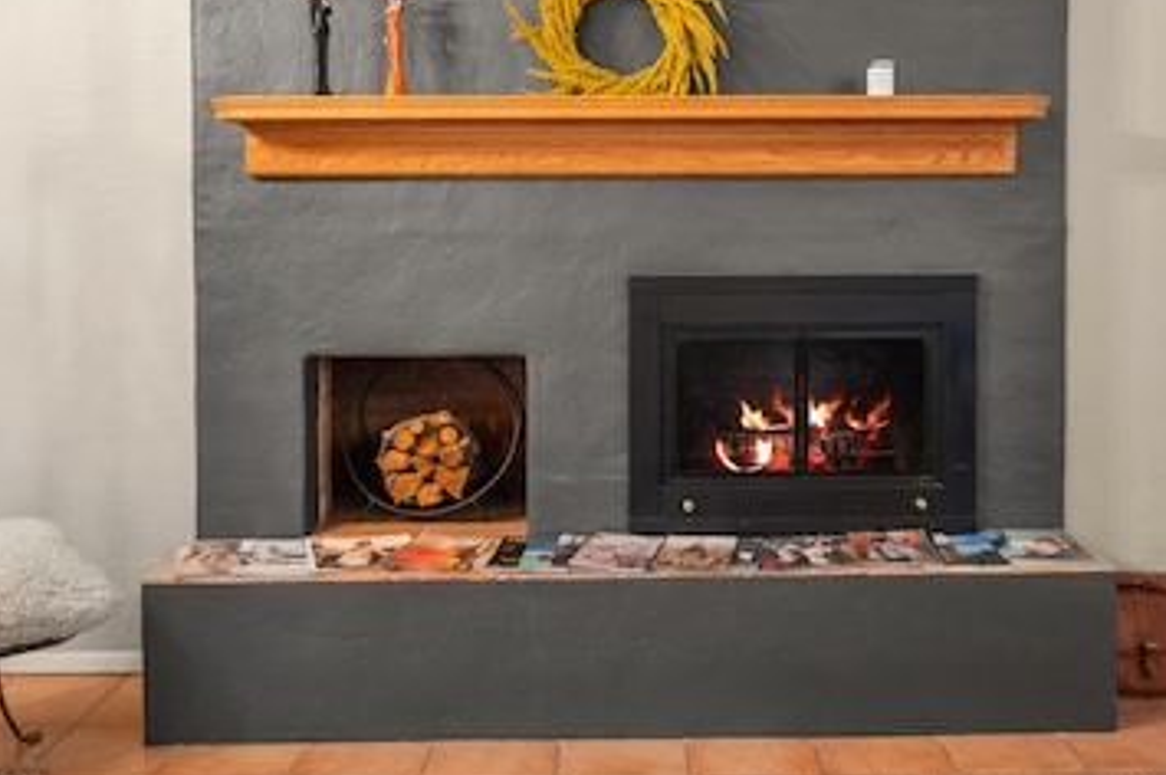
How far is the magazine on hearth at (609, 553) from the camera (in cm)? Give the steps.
Endpoints: (575, 551), (656, 555)
True span: about 20.2 cm
Span in pixels = sqrt((656 - 575)^2 + (555 - 551)^2) = 81 px
Focal length: about 1370 px
Distance = focal length * true span / span in pixels = 1370 * 20.2 / 81 = 341.7 cm
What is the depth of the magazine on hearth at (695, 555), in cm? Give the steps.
Endpoints: (657, 553), (734, 553)
True span: about 19.0 cm
Span in pixels = 734 - 657 = 77 px
Distance = focal length * true span / span in pixels = 1370 * 19.0 / 77 = 338.1 cm
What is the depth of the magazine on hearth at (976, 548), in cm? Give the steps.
Endpoints: (932, 545), (1011, 545)
True span: about 19.7 cm
Span in pixels = 1011 - 932 = 79 px
Distance = focal length * true span / span in pixels = 1370 * 19.7 / 79 = 341.6 cm
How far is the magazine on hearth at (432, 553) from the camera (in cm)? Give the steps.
Endpoints: (384, 553), (489, 555)
True span: about 25.7 cm
Span in pixels = sqrt((489 - 384)^2 + (555 - 553)^2) = 105 px
Distance = focal length * true span / span in pixels = 1370 * 25.7 / 105 = 335.3 cm
